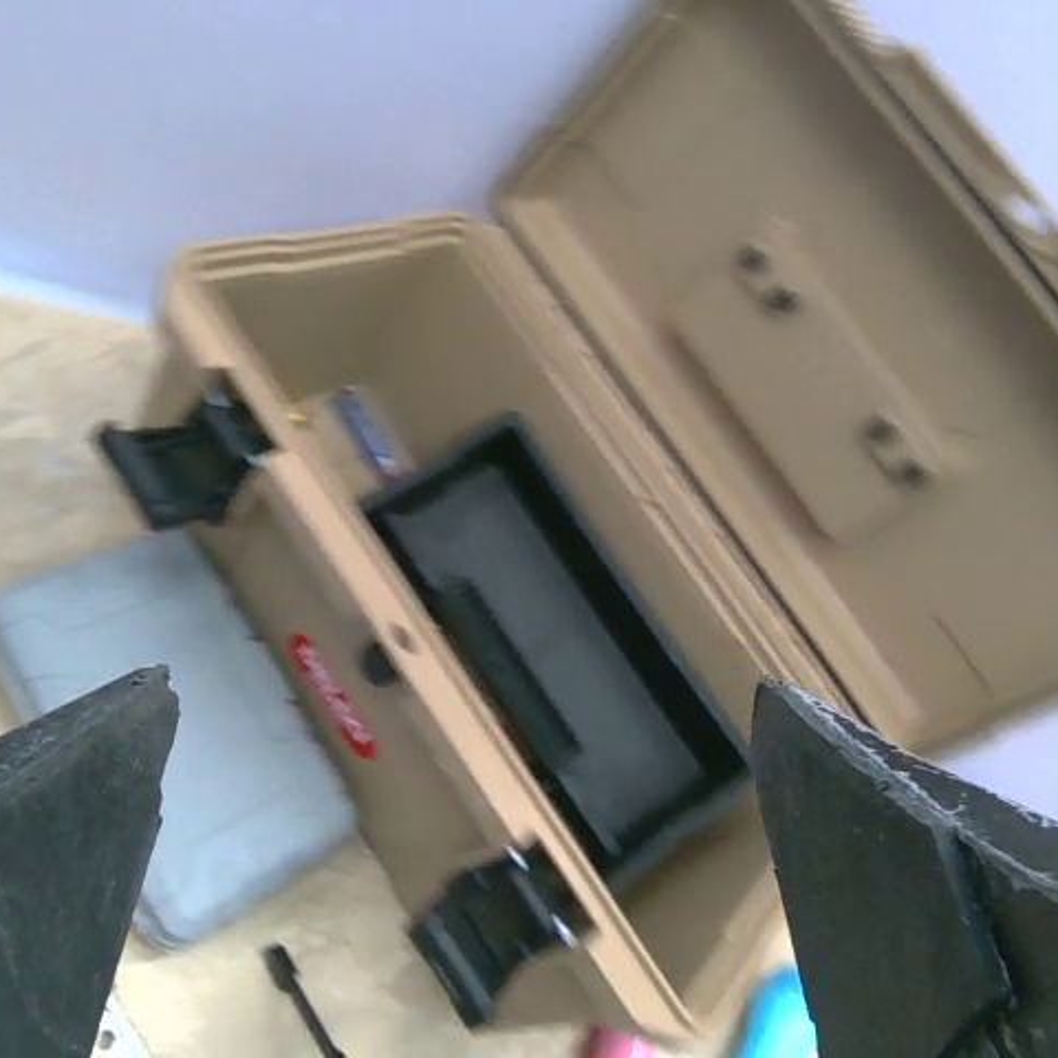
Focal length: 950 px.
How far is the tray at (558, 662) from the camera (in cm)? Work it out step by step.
Physical span ≈ 27.8 cm
Opposite edges: (441, 463), (685, 833)
Span in pixels = √((685 - 441)² + (833 - 463)²) = 443 px
Depth = focal length × physical span / span in pixels = 950 × 27.8 / 443 = 59.6 cm
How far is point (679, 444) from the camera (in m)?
0.599
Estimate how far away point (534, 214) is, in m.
0.621
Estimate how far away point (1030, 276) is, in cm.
45.4
